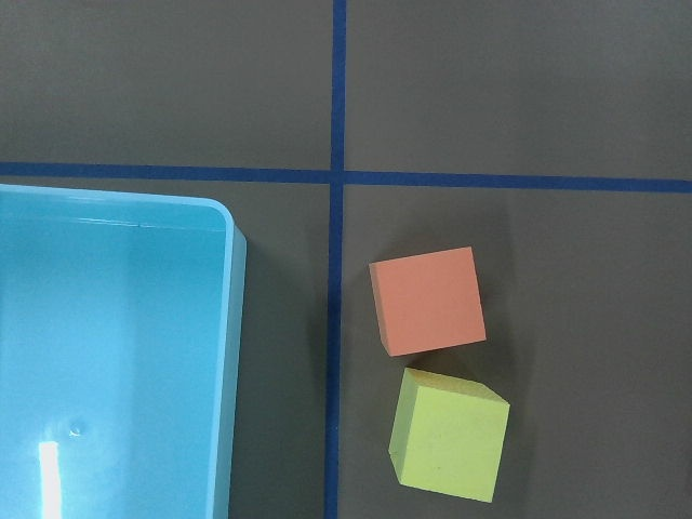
Along the optical axis, what's the offset from the orange cube near [429, 300] to point [43, 336] (cm)? Digits only.

4.9

From where this photo was taken, how far away is the yellow cube near [449, 436] (cm)? Digits only.

32.1

What's the distance from my viewpoint to the turquoise box near [109, 358] (cm)? Digits only.

37.0

